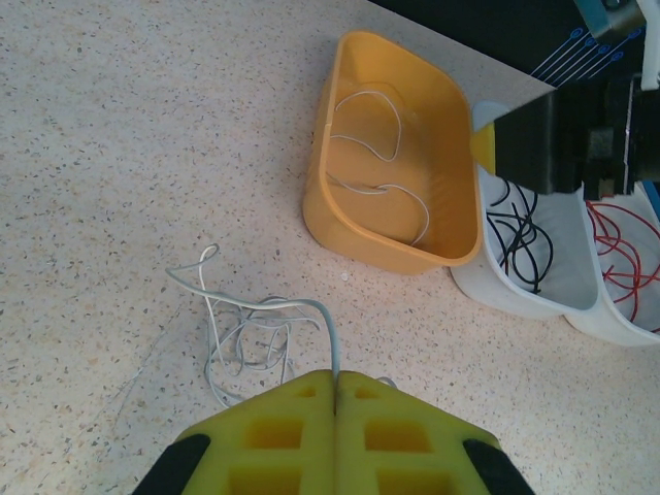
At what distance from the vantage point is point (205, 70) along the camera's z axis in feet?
1.241

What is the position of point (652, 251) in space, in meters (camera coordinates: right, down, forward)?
(0.432, 0.006, 0.533)

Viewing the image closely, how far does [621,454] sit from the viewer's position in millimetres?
422

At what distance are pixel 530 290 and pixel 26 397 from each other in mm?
466

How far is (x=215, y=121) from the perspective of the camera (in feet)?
1.180

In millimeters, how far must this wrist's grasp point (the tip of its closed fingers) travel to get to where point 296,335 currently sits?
225

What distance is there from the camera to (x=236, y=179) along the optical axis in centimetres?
34.5

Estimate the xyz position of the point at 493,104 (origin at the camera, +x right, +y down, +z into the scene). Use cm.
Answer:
(19.1, -16.6, 46.6)

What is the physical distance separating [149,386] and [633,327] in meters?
0.463

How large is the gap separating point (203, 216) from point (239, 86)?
15.0 centimetres

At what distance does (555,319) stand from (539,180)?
290 mm

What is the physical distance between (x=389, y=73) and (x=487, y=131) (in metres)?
0.226

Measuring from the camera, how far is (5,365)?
22.7cm

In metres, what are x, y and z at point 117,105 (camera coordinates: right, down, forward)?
(-0.172, -0.114, 0.322)

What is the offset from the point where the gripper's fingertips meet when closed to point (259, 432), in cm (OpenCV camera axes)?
(-1.4, -0.1, -2.1)

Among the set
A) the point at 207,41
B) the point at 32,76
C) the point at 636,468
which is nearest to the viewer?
the point at 32,76

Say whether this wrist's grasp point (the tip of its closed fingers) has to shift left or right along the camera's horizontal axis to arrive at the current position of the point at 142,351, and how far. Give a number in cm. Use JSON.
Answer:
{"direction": "left", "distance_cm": 12.4}

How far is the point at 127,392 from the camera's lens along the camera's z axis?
24.8cm

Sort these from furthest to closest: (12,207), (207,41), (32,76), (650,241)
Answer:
(650,241) > (207,41) > (32,76) > (12,207)

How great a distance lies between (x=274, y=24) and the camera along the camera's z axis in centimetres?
44.9

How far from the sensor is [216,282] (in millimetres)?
302

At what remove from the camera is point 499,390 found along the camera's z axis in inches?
15.08

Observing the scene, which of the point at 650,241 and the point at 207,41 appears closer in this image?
the point at 207,41

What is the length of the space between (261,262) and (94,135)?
0.160 m

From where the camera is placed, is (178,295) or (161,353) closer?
(161,353)

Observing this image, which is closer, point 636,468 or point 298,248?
point 298,248

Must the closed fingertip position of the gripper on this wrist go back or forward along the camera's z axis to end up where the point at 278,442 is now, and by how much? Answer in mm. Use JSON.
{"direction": "back", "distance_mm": 19}
